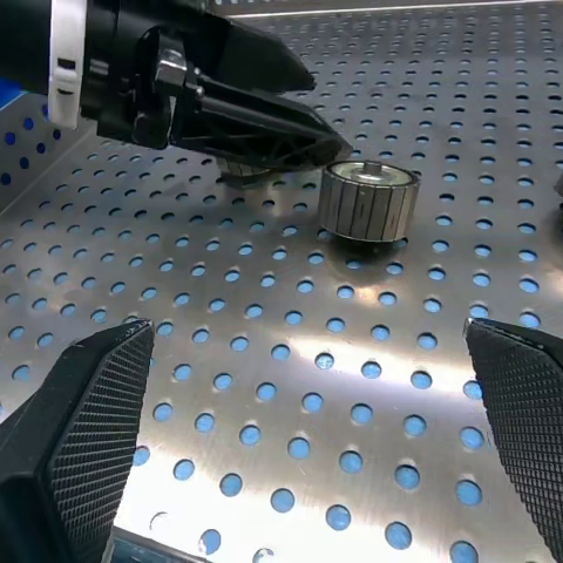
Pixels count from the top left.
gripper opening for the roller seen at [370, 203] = 3.7 cm
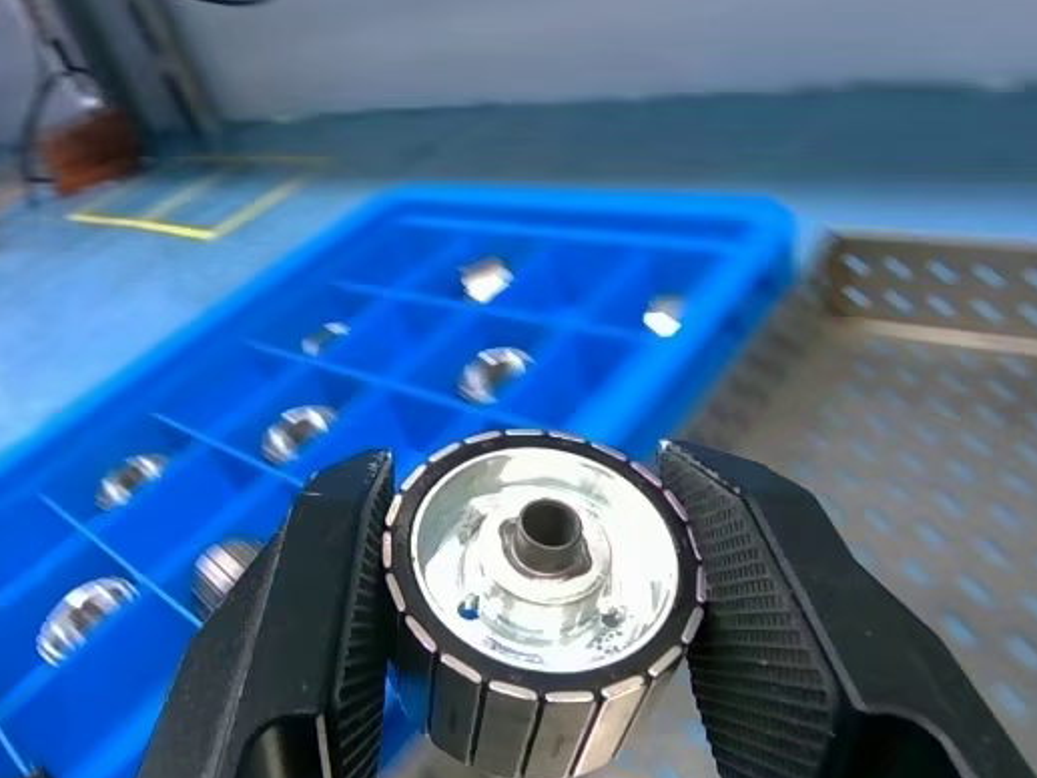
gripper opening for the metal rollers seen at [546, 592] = 3.1 cm
